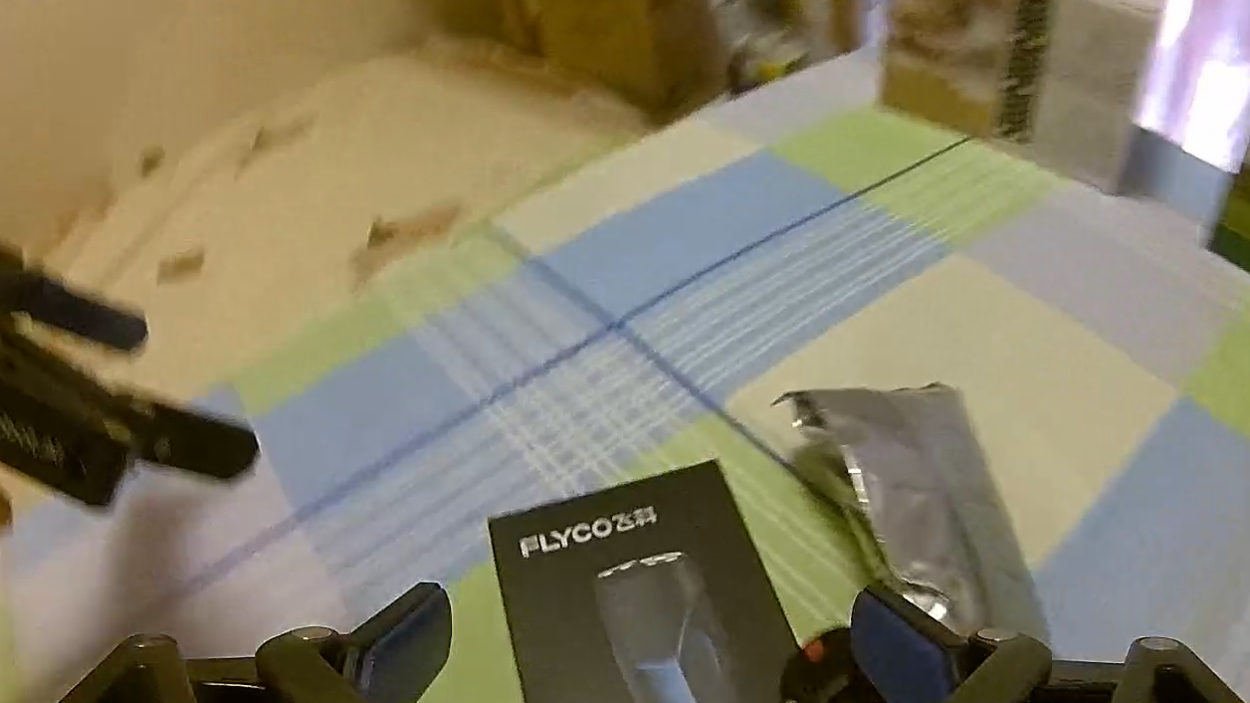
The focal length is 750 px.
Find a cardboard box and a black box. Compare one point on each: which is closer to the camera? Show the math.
Cardboard box: pixel (1021, 40), depth ≈ 37.7 cm
Black box: pixel (651, 638), depth ≈ 19.7 cm
Depths: 19.7 < 37.7
Closer: black box
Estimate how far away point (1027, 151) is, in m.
0.425
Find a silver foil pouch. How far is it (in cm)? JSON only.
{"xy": [900, 458], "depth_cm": 22.4}
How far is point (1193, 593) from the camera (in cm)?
22.8
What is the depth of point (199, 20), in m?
1.120
